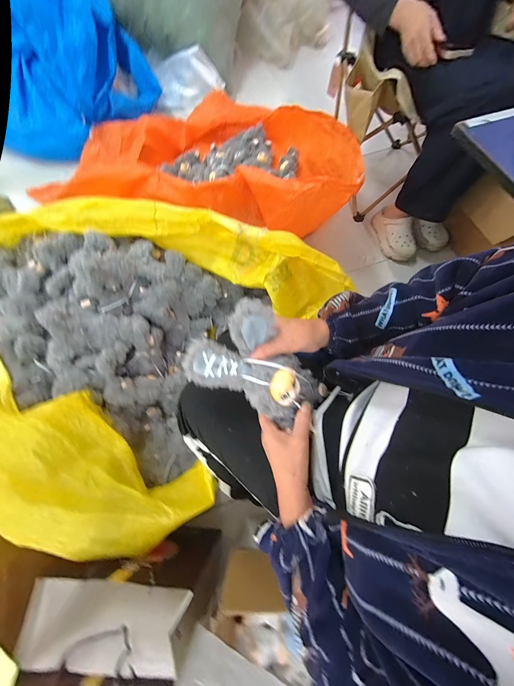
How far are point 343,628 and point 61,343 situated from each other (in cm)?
73.3

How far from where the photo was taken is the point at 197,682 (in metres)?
0.33

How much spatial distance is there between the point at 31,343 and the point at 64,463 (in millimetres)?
352

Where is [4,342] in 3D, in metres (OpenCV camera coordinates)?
(-0.668, -0.001, 0.647)

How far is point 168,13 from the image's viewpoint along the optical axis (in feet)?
3.80

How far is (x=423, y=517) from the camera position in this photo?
0.17 m

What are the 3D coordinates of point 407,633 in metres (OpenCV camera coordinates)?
(0.092, 0.178, 0.150)

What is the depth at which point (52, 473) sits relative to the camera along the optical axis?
490 mm

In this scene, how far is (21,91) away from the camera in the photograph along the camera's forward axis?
105.3cm

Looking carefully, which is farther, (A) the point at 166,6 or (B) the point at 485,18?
(A) the point at 166,6

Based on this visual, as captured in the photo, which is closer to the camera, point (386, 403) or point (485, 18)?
point (386, 403)

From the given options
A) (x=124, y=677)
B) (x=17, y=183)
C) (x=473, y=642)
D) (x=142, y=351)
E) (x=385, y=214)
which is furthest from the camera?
(x=17, y=183)

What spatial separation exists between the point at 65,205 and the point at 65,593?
983mm

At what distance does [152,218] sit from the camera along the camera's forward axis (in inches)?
27.65

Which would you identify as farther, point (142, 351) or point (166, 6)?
point (166, 6)

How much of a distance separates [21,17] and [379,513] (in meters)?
1.82

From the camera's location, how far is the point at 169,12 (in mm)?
1157

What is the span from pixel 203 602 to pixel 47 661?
0.25 meters

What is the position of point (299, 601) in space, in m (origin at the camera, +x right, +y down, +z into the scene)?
(0.046, 0.279, 0.265)

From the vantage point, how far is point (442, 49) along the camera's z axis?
0.61 meters

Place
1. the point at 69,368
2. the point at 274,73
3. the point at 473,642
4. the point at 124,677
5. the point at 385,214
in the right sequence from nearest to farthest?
the point at 473,642
the point at 124,677
the point at 69,368
the point at 385,214
the point at 274,73

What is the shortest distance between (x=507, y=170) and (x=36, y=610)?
1.09 metres

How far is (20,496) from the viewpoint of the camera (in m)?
0.45
